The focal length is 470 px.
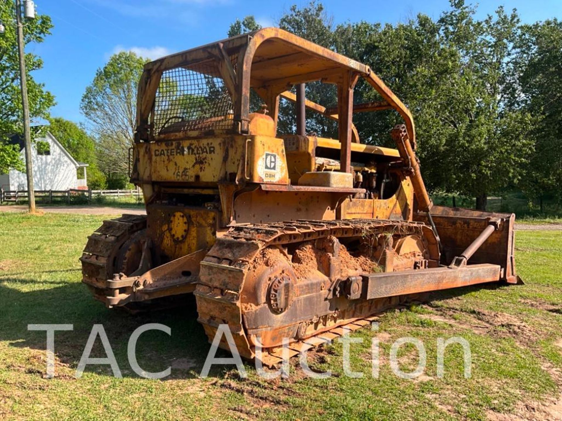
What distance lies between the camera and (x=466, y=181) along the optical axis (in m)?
20.2

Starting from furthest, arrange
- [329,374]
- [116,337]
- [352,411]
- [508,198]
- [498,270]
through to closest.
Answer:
[508,198] → [498,270] → [116,337] → [329,374] → [352,411]

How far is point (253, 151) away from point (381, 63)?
19.0m

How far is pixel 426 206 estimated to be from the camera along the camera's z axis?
7691 mm

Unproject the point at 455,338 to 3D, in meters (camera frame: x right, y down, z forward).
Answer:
(1.93, 1.42, 5.19)

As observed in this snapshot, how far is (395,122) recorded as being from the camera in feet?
66.6

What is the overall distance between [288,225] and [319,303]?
881mm

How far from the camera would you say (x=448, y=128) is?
1988cm

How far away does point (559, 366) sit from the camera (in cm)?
450

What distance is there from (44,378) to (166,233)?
190 cm

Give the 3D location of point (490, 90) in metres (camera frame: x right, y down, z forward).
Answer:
(11.33, -6.49, 25.39)

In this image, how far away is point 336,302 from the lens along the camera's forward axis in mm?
5004

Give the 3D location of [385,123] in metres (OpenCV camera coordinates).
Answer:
(4.66, -3.90, 20.98)

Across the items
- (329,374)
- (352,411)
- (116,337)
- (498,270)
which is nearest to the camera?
(352,411)

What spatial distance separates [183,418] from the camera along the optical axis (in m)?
3.40

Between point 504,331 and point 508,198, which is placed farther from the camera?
point 508,198

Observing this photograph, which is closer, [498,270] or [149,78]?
[149,78]

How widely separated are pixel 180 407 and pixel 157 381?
51 centimetres

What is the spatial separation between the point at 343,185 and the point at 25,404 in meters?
3.54

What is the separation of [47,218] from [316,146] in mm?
16005

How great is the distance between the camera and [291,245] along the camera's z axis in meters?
4.73

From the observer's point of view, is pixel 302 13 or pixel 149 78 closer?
pixel 149 78

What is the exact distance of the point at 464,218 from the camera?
305 inches
